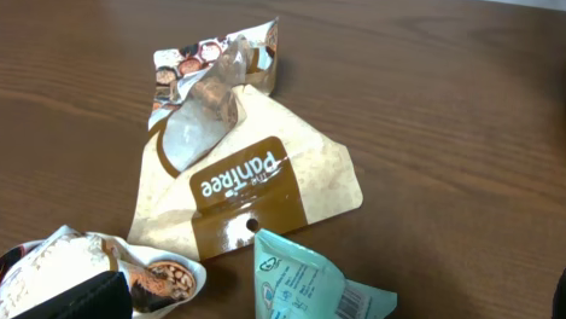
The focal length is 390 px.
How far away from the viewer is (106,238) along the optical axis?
0.211 meters

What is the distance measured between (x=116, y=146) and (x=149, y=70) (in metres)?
0.110

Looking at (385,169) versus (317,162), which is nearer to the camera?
(317,162)

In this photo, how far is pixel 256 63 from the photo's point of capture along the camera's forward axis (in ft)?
1.065

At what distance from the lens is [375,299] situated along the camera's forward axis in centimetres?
20.7

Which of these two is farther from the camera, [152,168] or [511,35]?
[511,35]

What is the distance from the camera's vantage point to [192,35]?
451 mm

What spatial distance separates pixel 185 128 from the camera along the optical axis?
1.052 ft

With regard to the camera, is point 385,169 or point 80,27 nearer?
point 385,169

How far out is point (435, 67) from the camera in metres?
0.394

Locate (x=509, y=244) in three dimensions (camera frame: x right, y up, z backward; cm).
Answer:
(15.0, -5.6, -24.7)

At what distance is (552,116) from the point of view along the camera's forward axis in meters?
0.334

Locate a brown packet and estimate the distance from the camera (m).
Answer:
[243,174], 0.261 m

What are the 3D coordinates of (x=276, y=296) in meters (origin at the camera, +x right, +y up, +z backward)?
(-0.002, -0.063, -0.182)

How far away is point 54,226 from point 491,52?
43.7cm

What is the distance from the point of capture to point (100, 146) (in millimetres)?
328

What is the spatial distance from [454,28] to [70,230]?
43.8 cm

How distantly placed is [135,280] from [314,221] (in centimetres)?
11.1

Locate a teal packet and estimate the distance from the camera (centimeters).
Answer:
(287,294), 18.3 centimeters
